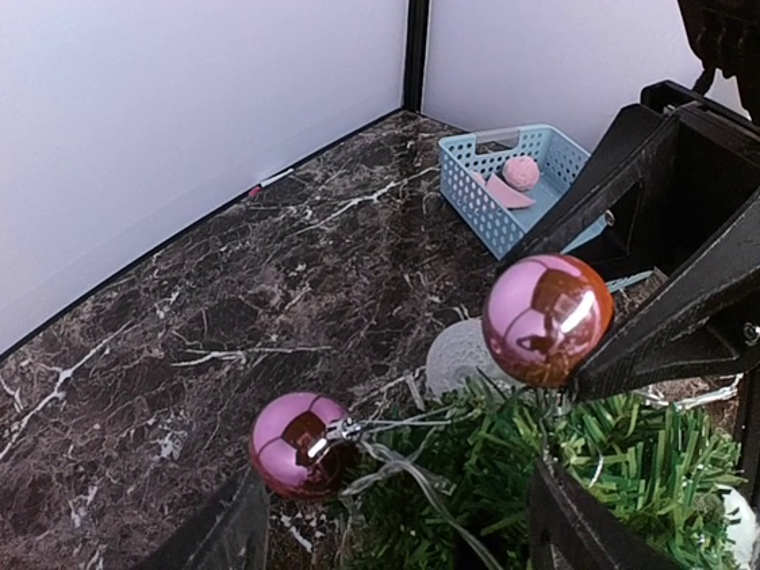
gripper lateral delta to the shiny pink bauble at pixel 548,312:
4 centimetres right
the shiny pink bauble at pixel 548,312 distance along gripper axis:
3 centimetres
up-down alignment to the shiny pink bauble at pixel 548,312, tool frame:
3 centimetres up
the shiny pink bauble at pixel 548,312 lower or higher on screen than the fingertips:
higher
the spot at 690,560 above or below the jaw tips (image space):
below
